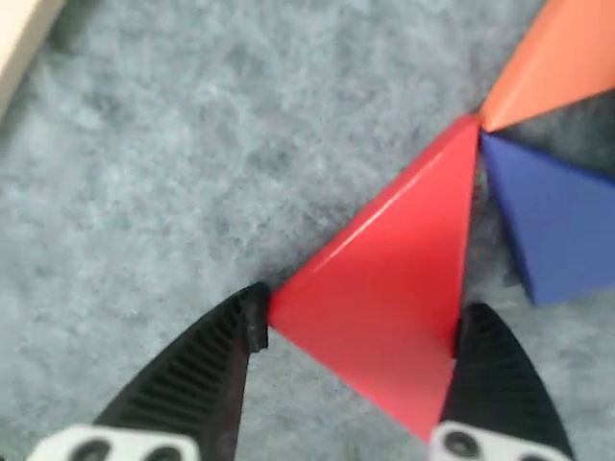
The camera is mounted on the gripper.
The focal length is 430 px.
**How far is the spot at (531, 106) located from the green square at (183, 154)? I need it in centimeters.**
I don't see any green square in this image.

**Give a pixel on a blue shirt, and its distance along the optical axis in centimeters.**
I can't answer that: there isn't a blue shirt in the photo.

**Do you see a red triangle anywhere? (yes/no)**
yes

